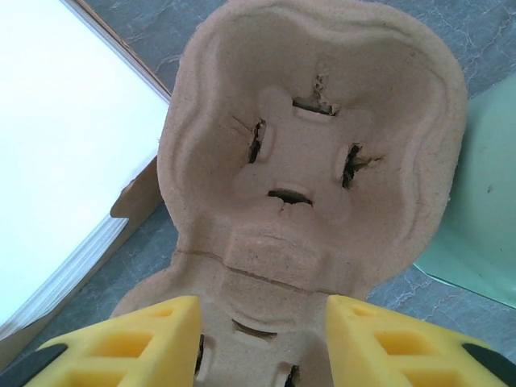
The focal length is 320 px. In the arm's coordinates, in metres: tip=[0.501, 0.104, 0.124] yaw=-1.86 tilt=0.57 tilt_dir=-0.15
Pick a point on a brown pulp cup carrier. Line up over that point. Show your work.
Brown pulp cup carrier: at (314, 129)
Going straight down, the gripper lands at: (266, 297)
Gap right in the picture ≈ 0.021 m
Gap up in the picture ≈ 0.070 m
Picture right, in the arm's axes = (cos(yaw), sin(yaw)) = (cos(-1.86), sin(-1.86)) = (-0.285, -0.958)
Picture up, in the arm's axes = (-sin(yaw), cos(yaw)) = (0.958, -0.285)
Move = gap right · picture right + gap up · picture up = 0.021 · (-0.285, -0.958) + 0.070 · (0.958, -0.285) = (0.061, -0.040) m
New position = tip + move = (0.501, 0.104) + (0.061, -0.040) = (0.562, 0.064) m
Distance to move = √(0.061² + (-0.040)²) = 0.073 m
Lined up before moving (within 0.02 m)? 0.073 ≥ 0.02, so no
